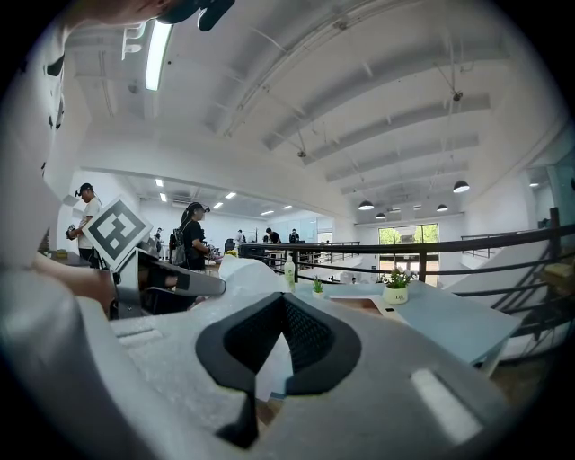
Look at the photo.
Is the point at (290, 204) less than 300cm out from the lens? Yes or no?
no

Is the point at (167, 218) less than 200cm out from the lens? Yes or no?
no

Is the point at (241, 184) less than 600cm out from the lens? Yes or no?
yes

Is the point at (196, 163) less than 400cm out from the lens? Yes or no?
yes

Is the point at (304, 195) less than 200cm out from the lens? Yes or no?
no

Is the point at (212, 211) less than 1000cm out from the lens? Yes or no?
yes

